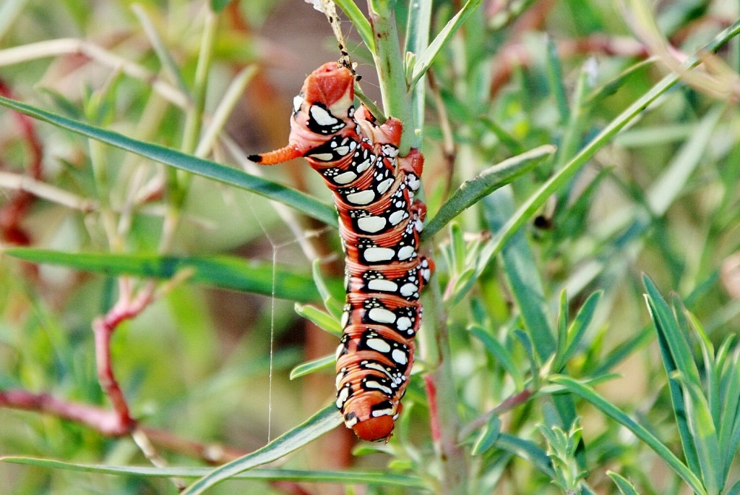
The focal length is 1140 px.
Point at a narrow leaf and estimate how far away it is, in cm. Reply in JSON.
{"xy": [675, 364], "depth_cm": 24.2}
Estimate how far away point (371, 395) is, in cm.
24.3
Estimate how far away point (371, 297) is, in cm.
25.1
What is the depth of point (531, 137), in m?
0.329
